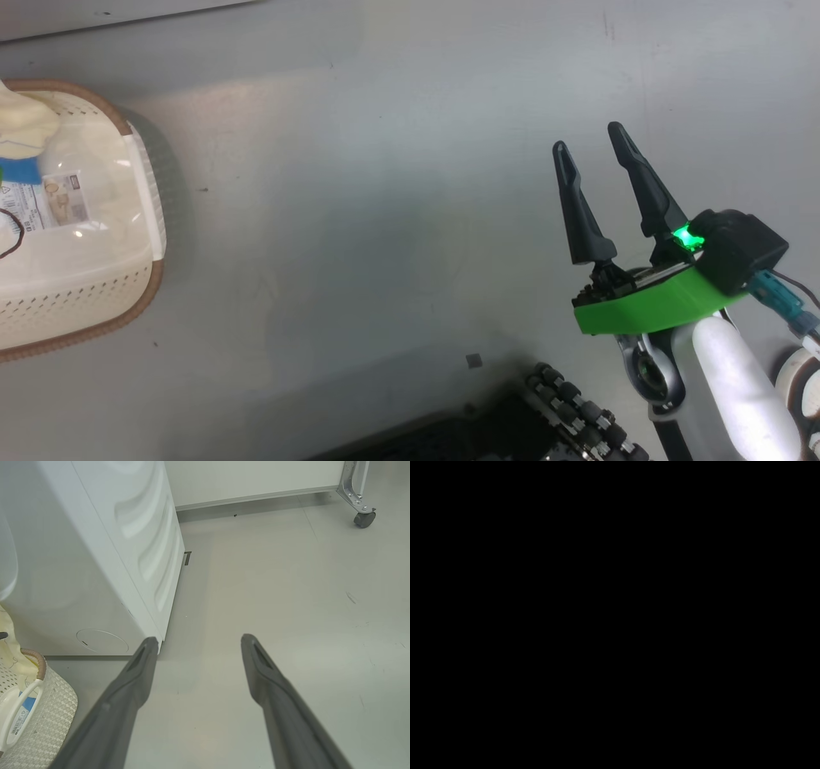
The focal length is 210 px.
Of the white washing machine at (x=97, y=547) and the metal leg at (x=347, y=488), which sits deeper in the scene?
the metal leg
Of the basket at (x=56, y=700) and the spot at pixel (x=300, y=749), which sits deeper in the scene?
the basket at (x=56, y=700)
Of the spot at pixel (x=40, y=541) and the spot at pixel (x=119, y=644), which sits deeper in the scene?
the spot at pixel (x=119, y=644)
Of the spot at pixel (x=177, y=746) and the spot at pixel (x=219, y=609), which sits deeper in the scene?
the spot at pixel (x=219, y=609)
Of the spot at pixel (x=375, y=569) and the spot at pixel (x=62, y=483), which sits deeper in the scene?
the spot at pixel (x=375, y=569)
